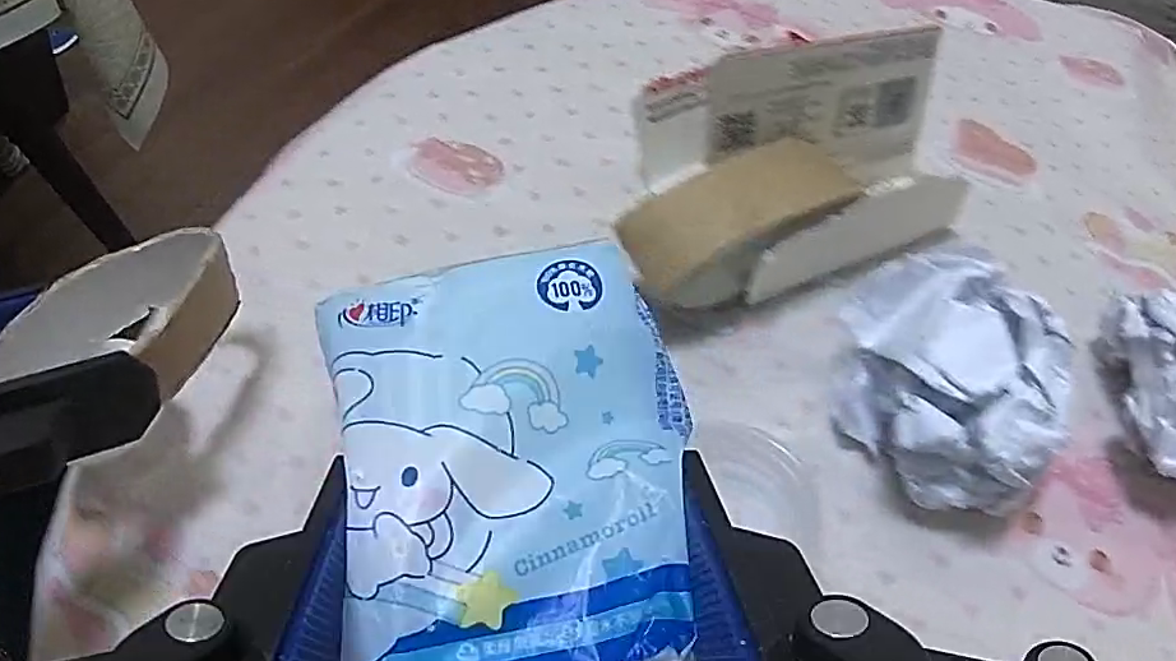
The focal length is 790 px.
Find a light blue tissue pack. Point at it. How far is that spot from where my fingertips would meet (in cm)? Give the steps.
Where the fingertips would meet: at (521, 482), depth ~ 12.9 cm
Light blue tissue pack: at (503, 479), depth ~ 10.7 cm
Forward = object depth - fingertip depth = 10.7 - 12.9 = -2.2 cm
Right of the fingertips ~ -0.3 cm
Down from the fingertips ~ -0.7 cm
Straight-line distance = sqrt(forward**2 + right**2 + down**2) = sqrt((-2.2)**2 + (-0.3)**2 + (-0.7)**2) = 2.3 cm
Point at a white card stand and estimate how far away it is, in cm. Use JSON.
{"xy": [823, 96], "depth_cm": 18.4}
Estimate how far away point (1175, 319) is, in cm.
13.3
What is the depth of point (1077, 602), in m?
0.12
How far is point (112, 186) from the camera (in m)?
1.07
